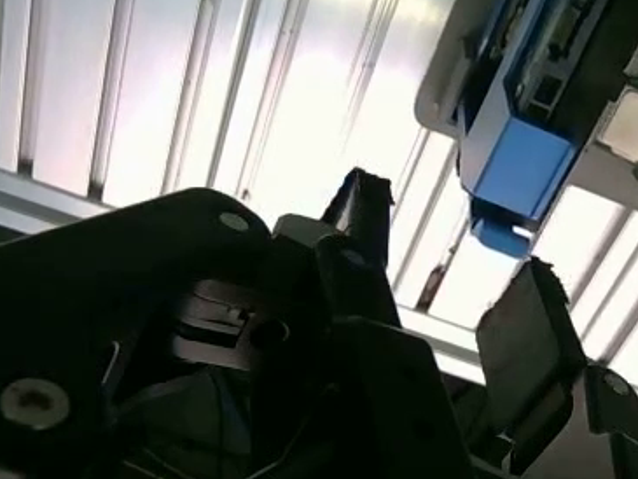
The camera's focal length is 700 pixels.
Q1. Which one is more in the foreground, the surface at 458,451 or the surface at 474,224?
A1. surface at 458,451

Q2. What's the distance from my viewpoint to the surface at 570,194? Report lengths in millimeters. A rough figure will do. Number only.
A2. 368

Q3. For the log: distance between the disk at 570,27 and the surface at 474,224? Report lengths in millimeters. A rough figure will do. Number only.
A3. 63

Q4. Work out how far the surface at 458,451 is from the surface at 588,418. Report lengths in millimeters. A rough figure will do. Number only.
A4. 38

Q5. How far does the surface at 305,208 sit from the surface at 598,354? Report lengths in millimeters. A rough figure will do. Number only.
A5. 201

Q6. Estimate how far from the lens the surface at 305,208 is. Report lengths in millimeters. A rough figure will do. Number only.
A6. 398

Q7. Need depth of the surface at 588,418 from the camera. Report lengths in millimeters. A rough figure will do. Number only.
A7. 104

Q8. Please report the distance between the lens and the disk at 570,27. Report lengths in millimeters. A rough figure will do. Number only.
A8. 186

